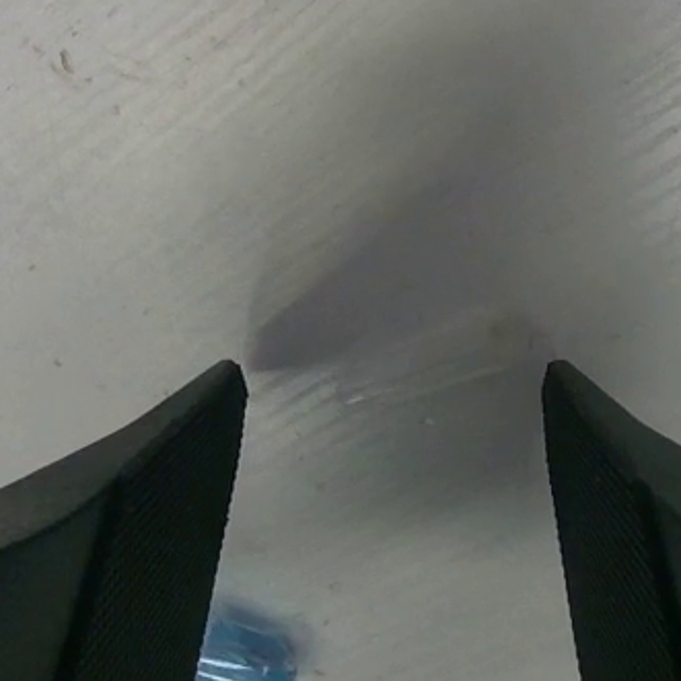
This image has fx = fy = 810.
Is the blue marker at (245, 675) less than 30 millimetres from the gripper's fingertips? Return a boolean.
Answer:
false
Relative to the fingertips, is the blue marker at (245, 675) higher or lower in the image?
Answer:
lower
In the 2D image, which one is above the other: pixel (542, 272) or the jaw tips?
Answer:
pixel (542, 272)
